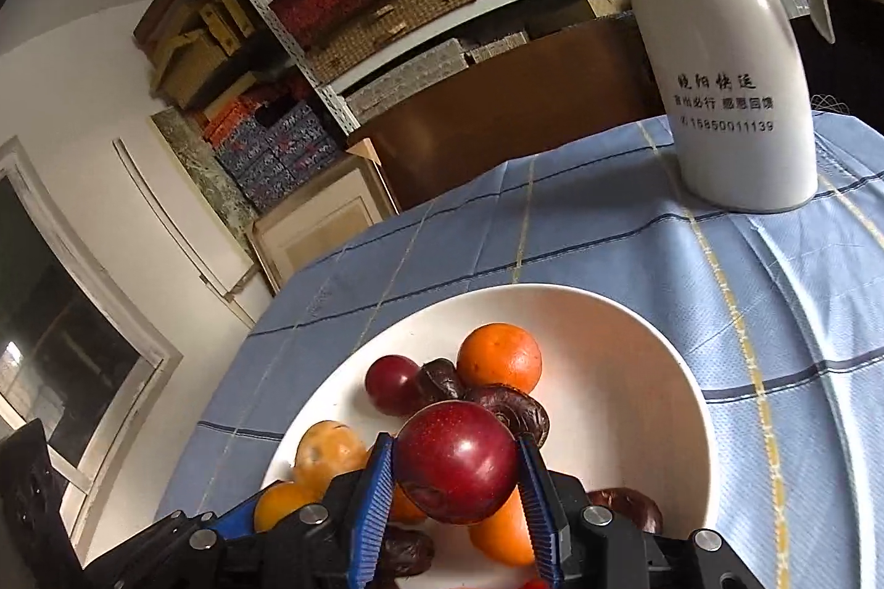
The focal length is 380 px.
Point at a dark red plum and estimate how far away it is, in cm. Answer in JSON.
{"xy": [458, 461], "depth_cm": 10.6}
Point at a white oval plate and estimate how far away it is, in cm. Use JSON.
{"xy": [670, 395], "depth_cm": 14.6}
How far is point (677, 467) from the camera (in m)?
0.127
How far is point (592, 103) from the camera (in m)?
0.826
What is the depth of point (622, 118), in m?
0.828
